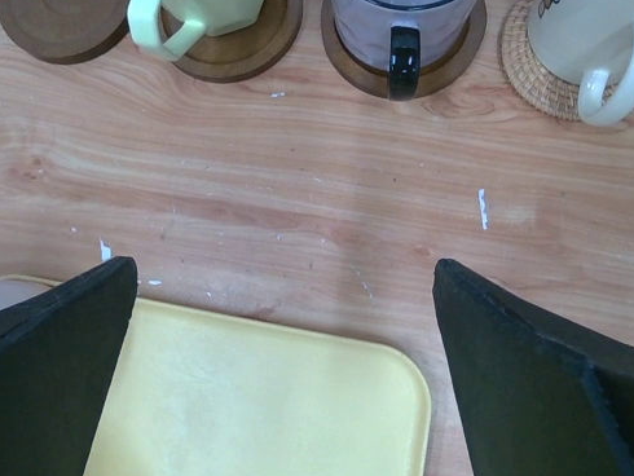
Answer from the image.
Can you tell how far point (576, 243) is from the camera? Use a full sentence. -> Seen from the camera, point (576, 243) lies at a depth of 31.7 cm.
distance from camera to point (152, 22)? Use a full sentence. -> The distance from the camera to point (152, 22) is 24.1 cm.
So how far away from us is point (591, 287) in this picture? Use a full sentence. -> The depth of point (591, 287) is 31.3 cm.
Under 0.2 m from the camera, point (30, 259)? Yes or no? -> No
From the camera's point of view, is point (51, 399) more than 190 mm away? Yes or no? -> No
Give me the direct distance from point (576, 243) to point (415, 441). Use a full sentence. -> The segment joining point (576, 243) and point (415, 441) has a length of 15.6 cm.
